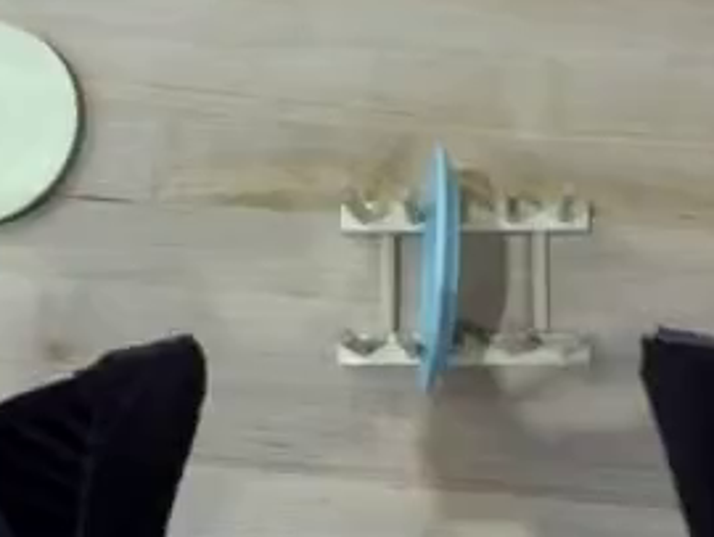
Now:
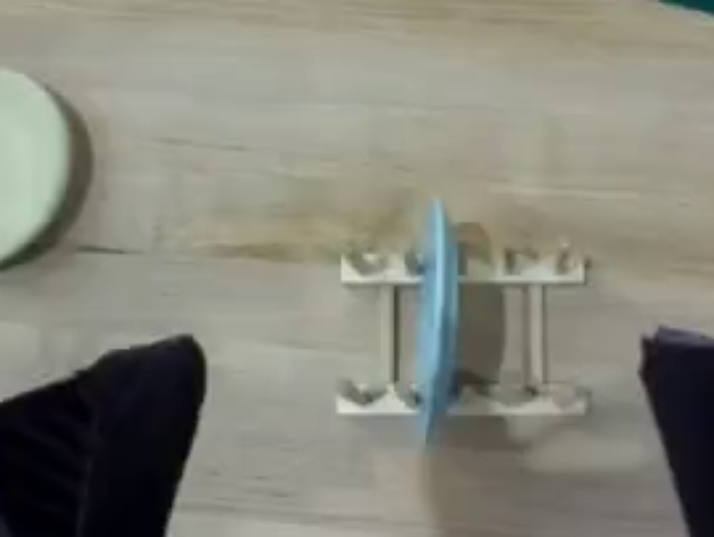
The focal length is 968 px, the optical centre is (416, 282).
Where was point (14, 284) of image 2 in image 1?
[12, 235]
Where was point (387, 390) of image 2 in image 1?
[388, 340]
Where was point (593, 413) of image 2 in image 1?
[596, 363]
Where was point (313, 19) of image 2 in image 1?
out of view
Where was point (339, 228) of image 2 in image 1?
[340, 175]
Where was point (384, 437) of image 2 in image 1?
[386, 386]
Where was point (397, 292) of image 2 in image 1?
[399, 239]
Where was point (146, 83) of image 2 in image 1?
[140, 27]
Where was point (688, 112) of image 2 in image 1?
[696, 55]
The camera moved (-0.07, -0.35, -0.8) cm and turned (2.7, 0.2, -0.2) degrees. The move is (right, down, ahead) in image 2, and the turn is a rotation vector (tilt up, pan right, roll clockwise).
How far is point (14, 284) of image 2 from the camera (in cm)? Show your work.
In image 1: (12, 235)
Lens distortion: small
Without the rotation = (12, 235) rotated by (-2.7, -0.2, 0.2) degrees = (9, 279)
Shift in x = 9 − 14 = -5 px, too small to triangulate
Depth by eye ≈ 53.6 cm
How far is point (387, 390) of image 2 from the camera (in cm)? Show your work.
In image 1: (388, 340)
Lens distortion: small
Without the rotation = (388, 340) rotated by (-2.7, -0.2, 0.2) degrees = (384, 386)
Shift in y = 386 − 390 = -4 px, too small to triangulate
Depth by eye ≈ 49.2 cm
